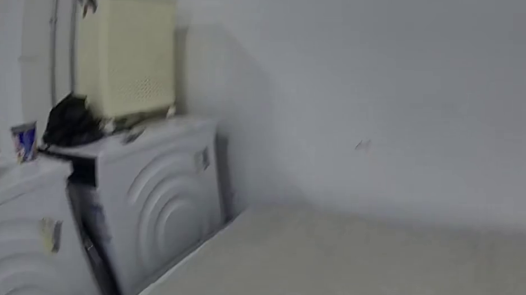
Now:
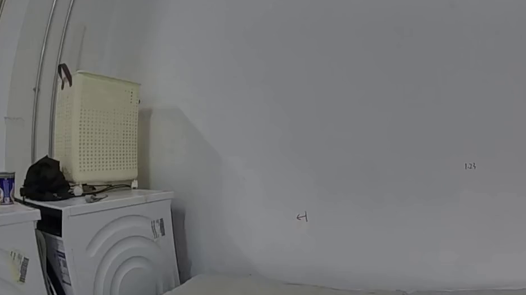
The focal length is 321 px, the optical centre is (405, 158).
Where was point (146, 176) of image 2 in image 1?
[184, 99]
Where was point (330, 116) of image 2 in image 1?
[401, 39]
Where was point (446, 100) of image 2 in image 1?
out of view
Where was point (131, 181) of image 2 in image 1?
[167, 108]
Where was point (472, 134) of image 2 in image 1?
out of view
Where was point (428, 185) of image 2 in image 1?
[501, 122]
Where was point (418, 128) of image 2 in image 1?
[496, 61]
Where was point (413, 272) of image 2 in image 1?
[475, 208]
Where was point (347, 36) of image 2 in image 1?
out of view
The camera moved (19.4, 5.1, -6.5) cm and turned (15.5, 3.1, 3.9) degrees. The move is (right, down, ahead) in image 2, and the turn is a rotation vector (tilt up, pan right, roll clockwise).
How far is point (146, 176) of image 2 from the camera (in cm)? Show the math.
Match in image 1: (184, 99)
Lens distortion: too large to triangulate
Depth by eye ≈ 128.9 cm
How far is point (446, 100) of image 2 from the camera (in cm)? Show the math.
Match in image 1: out of view, so can't triangulate
Depth by eye ≈ 116.8 cm
